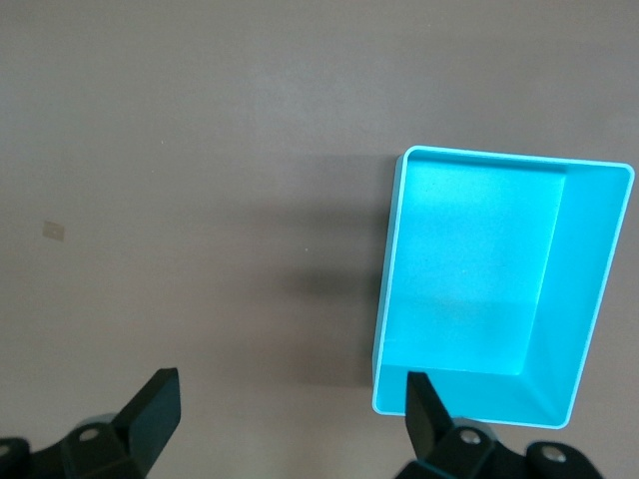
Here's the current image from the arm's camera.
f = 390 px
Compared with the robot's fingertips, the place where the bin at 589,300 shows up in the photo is higher.
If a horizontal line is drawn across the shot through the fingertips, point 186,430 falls below it.
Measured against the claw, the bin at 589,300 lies right.
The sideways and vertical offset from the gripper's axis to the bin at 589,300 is 31.7 cm to the right and 4.0 cm down.
